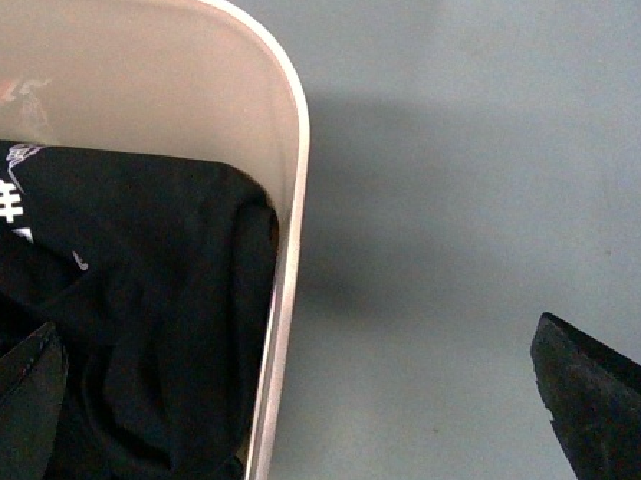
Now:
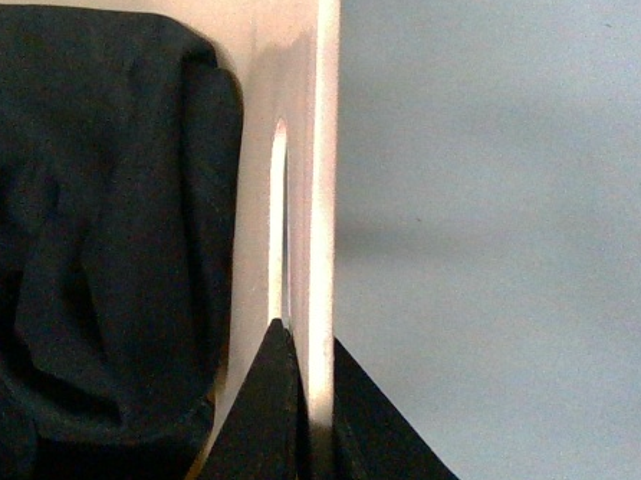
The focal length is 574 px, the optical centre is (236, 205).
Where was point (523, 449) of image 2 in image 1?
out of view
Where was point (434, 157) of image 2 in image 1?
[467, 367]
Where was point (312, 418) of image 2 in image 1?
on the gripper
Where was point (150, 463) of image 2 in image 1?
out of view
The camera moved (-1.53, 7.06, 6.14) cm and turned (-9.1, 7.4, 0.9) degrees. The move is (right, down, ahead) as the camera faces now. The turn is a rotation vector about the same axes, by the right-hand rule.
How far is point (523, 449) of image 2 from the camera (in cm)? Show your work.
Match in image 1: out of view, so can't triangulate
Depth by eye ~ 32.6 cm
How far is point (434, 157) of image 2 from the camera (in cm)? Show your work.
Match in image 1: (467, 367)
Lens distortion: small
Without the rotation = (467, 367) rotated by (9.1, -7.4, -0.9) degrees = (381, 265)
Parallax in y = 265 - 157 = 108 px
Pixels from centre = 265 - 205 = 60 px
Depth = (focal length * move down - pixels from centre * move ahead) / parallax = (574 * 7.06 - 60 * 6.14) / 108 = (4052.44 - 368.4) / 108 = 3684.04 / 108 = 34.1 cm
